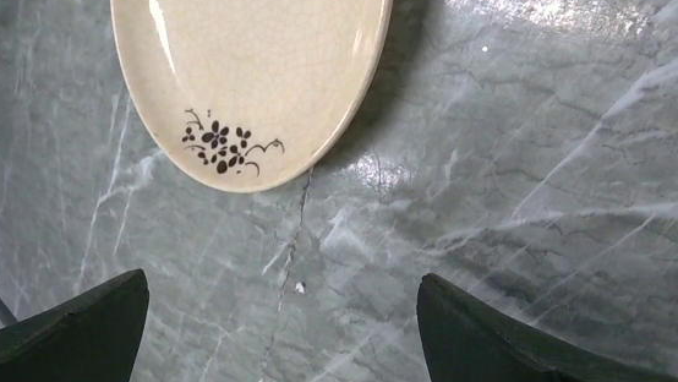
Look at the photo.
Distance from the end of the fingers to the tan plate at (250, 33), please.
Options: 5.8 centimeters | 10.7 centimeters
-> 10.7 centimeters
